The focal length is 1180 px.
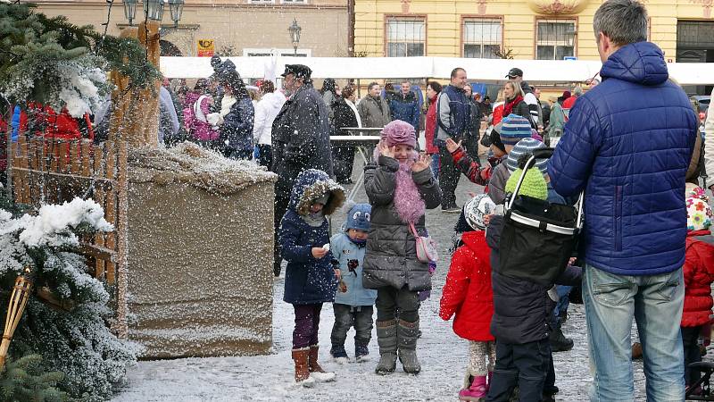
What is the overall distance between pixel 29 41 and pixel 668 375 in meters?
2.93

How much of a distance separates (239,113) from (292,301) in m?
7.77

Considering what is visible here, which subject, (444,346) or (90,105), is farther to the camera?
(444,346)

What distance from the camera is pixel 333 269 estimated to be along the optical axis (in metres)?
6.58

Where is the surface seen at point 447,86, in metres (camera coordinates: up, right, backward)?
(1.48, 1.17, -15.16)

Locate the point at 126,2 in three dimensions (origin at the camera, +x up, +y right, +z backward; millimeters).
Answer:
(2449, -2846, -14531)

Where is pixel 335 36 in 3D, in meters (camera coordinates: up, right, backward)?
(5.63, -0.75, -40.28)

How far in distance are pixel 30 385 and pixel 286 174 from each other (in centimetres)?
505

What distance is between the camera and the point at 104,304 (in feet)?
19.8

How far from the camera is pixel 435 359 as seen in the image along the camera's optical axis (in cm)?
706

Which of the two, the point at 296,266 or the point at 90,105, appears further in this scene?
the point at 296,266

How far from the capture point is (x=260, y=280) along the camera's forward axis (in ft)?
23.2

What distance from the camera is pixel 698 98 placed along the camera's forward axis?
24.4 metres

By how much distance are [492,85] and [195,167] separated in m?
23.1

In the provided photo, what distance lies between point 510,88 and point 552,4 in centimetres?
2521

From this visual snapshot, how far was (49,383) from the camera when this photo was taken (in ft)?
16.7

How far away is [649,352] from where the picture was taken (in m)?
4.87

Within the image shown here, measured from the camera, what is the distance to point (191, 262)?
6.96 m

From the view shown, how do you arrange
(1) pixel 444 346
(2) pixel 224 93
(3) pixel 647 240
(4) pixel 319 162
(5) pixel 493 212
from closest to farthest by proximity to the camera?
(3) pixel 647 240 < (5) pixel 493 212 < (1) pixel 444 346 < (4) pixel 319 162 < (2) pixel 224 93

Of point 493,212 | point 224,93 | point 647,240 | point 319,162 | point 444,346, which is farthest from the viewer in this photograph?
point 224,93

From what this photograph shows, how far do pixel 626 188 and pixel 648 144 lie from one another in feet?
0.63

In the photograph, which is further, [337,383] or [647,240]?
[337,383]

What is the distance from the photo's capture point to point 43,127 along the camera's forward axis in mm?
7254
